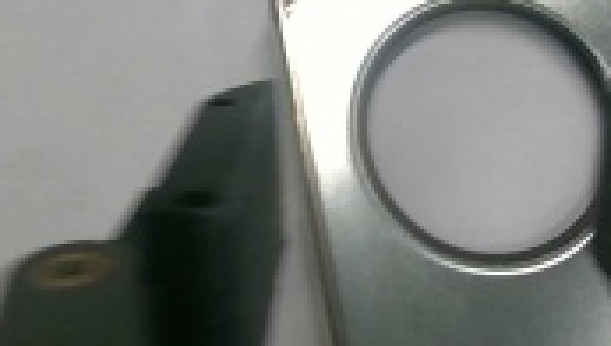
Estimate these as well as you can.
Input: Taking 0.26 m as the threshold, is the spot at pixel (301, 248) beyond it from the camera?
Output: No
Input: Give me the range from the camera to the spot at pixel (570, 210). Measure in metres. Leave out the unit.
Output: 0.147
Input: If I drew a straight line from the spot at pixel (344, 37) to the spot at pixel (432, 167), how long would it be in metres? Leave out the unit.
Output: 0.031
